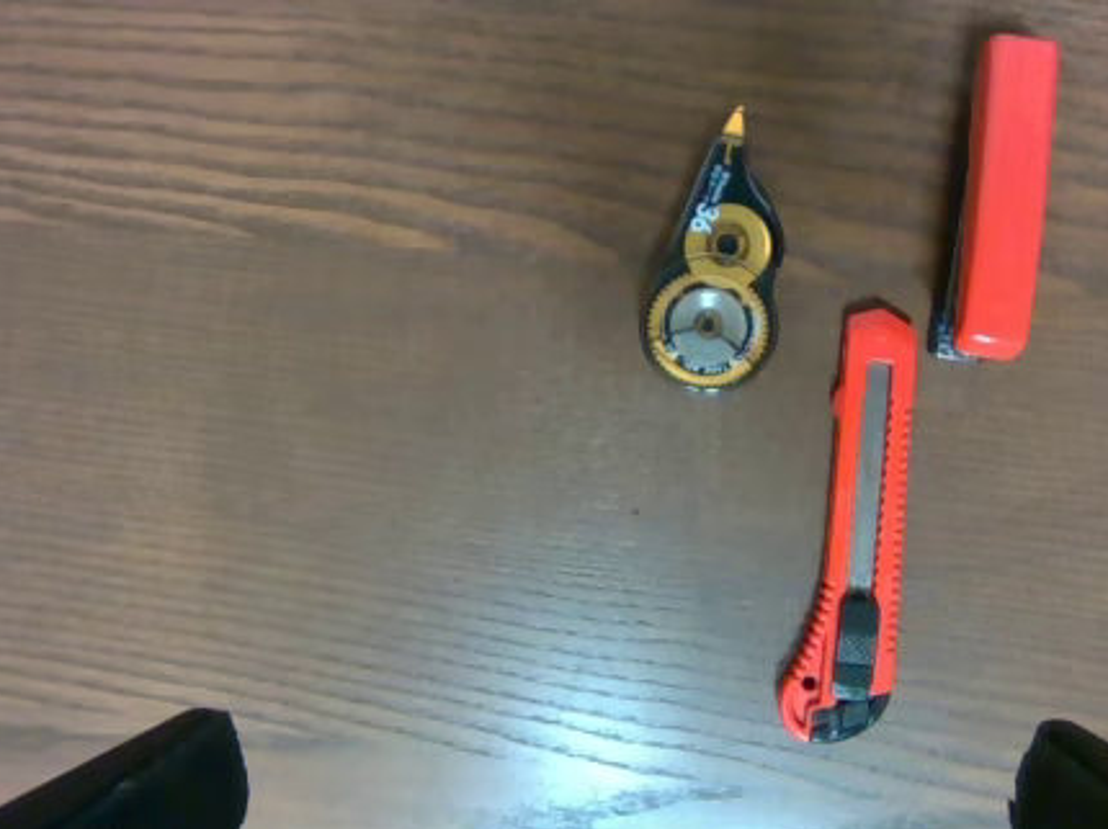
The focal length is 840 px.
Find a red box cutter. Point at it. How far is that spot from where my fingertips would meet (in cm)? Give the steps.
Where the fingertips would meet: at (617, 761), depth ~ 9.5 cm
Red box cutter: at (838, 678), depth ~ 28.3 cm
Forward = object depth - fingertip depth = 28.3 - 9.5 = 18.8 cm
Right of the fingertips ~ 7.3 cm
Down from the fingertips ~ 3.8 cm
Total distance = sqrt(forward**2 + right**2 + down**2) = sqrt(18.8**2 + 7.3**2 + 3.8**2) = 20.5 cm
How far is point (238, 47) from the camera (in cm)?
30.8
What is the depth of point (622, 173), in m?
0.30
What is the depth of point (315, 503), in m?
0.31
